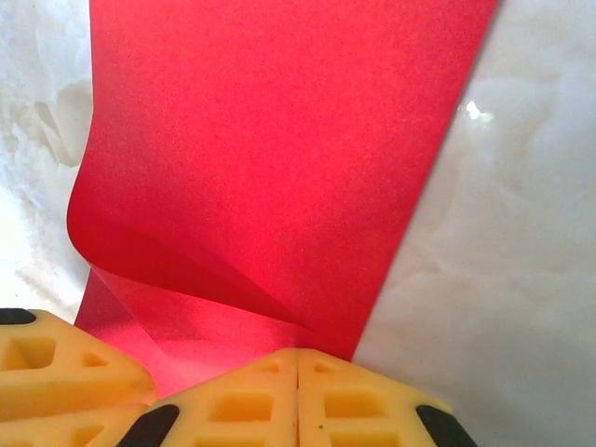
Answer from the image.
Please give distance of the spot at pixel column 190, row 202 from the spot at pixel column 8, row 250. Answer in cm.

About 14.1cm

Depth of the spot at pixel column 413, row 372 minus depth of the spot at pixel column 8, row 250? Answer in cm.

About -10.0cm

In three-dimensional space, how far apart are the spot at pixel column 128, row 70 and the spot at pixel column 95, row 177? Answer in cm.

About 3.7cm

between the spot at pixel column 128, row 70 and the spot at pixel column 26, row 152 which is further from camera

The spot at pixel column 26, row 152

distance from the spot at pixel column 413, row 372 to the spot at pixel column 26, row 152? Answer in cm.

About 15.1cm

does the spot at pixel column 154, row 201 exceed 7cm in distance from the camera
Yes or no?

Yes

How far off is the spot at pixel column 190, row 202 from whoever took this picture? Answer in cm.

About 9.4cm

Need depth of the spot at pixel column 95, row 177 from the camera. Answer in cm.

About 11.2cm

